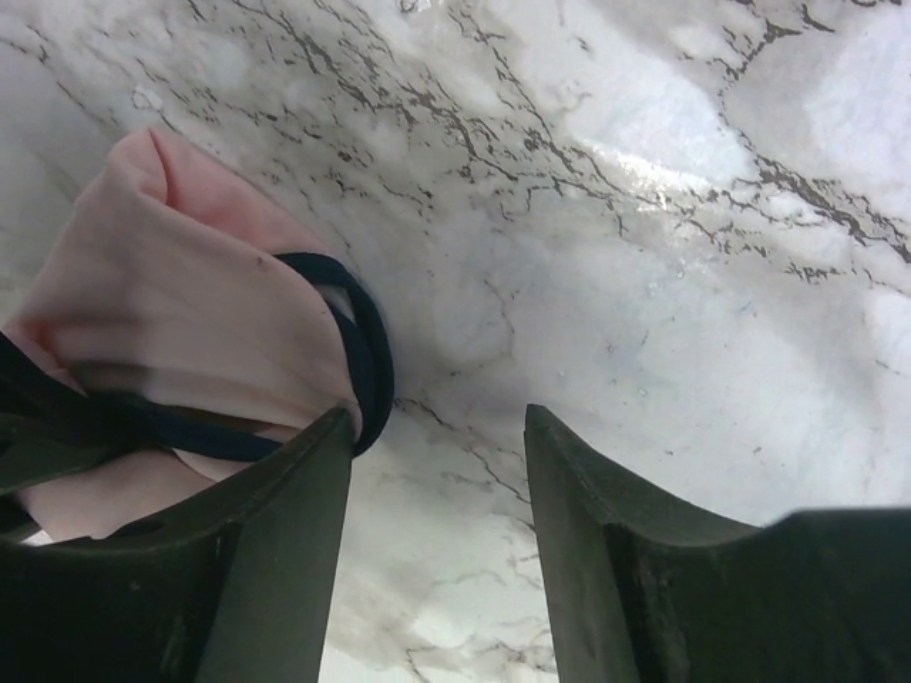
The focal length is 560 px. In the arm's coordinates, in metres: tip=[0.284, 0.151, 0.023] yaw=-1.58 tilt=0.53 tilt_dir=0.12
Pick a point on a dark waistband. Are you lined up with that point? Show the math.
Dark waistband: pixel (367, 357)
Going straight down, the gripper lands at: (440, 402)
Error right in the picture ≈ -0.018 m
Error up in the picture ≈ 0.016 m
Picture right, in the arm's axes = (cos(yaw), sin(yaw)) = (cos(-1.58), sin(-1.58)) = (-0.009, -1.000)
Picture up, in the arm's axes = (-sin(yaw), cos(yaw)) = (1.000, -0.009)
Move = error right * picture right + error up * picture up = -0.018 * (-0.009, -1.000) + 0.016 * (1.000, -0.009) = (0.016, 0.018) m
Target = tip + move = (0.284, 0.151) + (0.016, 0.018) = (0.300, 0.169) m
Distance to move = sqrt(0.016^2 + 0.018^2) = 0.024 m
Lined up (within 0.02 m)? 0.024 >= 0.02, so no
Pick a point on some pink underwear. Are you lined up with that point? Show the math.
Pink underwear: pixel (171, 305)
Going straight down, the gripper lands at: (440, 402)
Error right in the picture ≈ -0.066 m
Error up in the picture ≈ 0.032 m
Picture right, in the arm's axes = (cos(yaw), sin(yaw)) = (cos(-1.58), sin(-1.58)) = (-0.009, -1.000)
Picture up, in the arm's axes = (-sin(yaw), cos(yaw)) = (1.000, -0.009)
Move = error right * picture right + error up * picture up = -0.066 * (-0.009, -1.000) + 0.032 * (1.000, -0.009) = (0.033, 0.066) m
Target = tip + move = (0.284, 0.151) + (0.033, 0.066) = (0.317, 0.217) m
Distance to move = sqrt(0.033^2 + 0.066^2) = 0.074 m
Lined up (within 0.02 m)? 0.074 >= 0.02, so no
